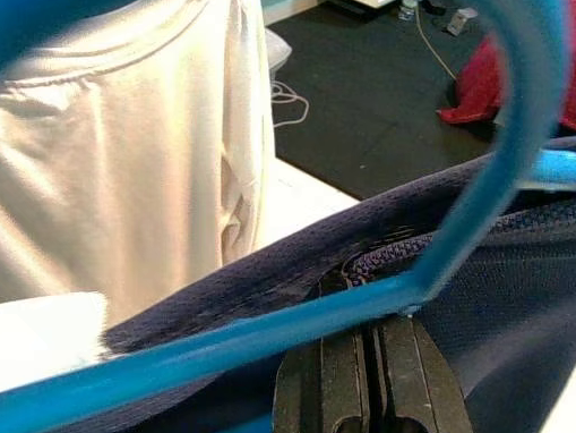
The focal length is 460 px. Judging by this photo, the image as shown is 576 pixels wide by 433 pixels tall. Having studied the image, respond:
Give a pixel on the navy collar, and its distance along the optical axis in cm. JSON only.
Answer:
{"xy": [543, 280], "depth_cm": 10.1}

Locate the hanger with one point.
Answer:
(228, 342)

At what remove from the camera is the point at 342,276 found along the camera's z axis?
94mm

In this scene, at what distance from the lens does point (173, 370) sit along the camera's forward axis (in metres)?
0.069

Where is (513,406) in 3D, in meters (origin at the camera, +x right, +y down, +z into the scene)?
(0.067, 0.056, 0.132)

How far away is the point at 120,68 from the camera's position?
10.76 inches

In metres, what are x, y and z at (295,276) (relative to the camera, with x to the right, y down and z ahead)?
(0.002, 0.012, 0.091)

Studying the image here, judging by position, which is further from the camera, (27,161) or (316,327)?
(27,161)

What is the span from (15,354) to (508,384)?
4.72 inches

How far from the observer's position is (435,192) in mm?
86

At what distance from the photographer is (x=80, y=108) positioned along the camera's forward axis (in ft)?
0.880

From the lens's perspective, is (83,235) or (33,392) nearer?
(33,392)

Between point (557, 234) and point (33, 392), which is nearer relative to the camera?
point (33, 392)

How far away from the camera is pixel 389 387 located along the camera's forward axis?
68 millimetres

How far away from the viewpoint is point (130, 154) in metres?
0.310

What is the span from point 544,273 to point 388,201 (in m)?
0.042

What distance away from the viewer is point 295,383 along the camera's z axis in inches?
2.79

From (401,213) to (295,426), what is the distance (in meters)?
0.045
